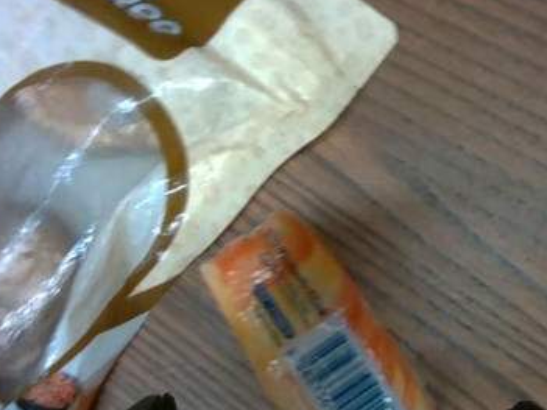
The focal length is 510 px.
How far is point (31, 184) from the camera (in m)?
0.143
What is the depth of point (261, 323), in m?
0.111
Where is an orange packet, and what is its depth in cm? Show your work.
Position in the image: (340, 382)
Endpoints: (279, 408), (391, 338)
Size in the image = √((391 - 279)² + (408 - 338)²) = 132 px
Physical size ≈ 2.9 cm
Distance = focal length × physical size / size in the image = 510 × 2.9 / 132 = 11.2 cm
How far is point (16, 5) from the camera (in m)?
0.145
